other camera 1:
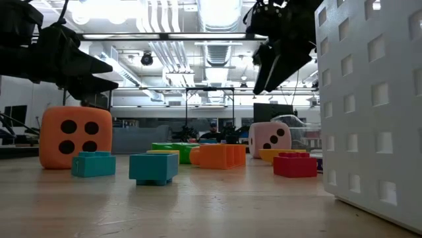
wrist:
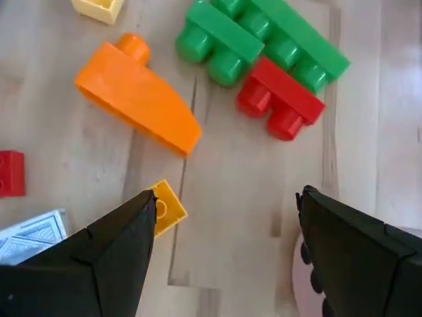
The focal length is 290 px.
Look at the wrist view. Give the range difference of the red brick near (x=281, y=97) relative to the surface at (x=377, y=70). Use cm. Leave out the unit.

-5.8

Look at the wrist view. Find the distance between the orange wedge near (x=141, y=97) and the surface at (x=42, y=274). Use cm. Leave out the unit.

16.8

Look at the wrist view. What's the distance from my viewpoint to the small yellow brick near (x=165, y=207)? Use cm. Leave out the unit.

20.3

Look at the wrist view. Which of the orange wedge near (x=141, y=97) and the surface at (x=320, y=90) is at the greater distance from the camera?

surface at (x=320, y=90)

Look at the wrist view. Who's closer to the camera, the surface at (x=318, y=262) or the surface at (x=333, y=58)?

surface at (x=318, y=262)

